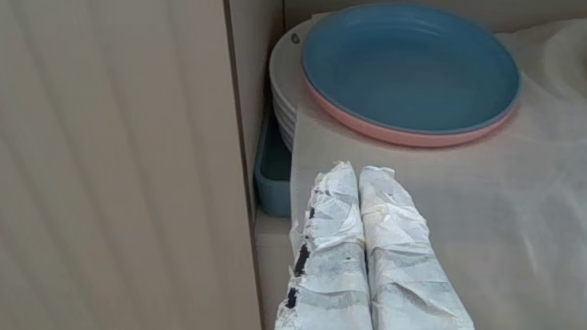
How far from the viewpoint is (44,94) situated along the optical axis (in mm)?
325

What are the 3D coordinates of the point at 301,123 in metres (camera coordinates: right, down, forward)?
(0.007, -0.032, 0.421)

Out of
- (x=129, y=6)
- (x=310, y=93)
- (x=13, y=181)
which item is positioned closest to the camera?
(x=129, y=6)

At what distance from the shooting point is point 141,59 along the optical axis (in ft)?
1.001

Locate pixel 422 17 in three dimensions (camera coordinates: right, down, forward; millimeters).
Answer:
(128, -143, 523)

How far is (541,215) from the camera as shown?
39.5 cm

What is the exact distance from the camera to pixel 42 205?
386mm

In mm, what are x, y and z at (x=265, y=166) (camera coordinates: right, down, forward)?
(-21, 2, 423)

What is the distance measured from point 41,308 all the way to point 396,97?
0.369 metres

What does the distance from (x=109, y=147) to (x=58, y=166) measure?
1.74 inches

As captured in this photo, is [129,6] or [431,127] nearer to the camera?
[129,6]

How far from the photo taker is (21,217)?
1.302 ft

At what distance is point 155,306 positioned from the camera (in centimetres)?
45.9

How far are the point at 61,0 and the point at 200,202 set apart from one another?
5.99 inches

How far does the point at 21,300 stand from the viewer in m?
0.467

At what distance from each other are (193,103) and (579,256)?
1.057ft

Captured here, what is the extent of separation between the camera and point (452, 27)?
0.515m

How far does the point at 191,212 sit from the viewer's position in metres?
0.381

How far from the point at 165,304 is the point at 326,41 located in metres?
0.277

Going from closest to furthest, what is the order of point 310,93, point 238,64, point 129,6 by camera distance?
1. point 129,6
2. point 238,64
3. point 310,93

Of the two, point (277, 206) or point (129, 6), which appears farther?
point (277, 206)

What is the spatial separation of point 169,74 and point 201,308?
0.233 metres

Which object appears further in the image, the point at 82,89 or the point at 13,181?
the point at 13,181
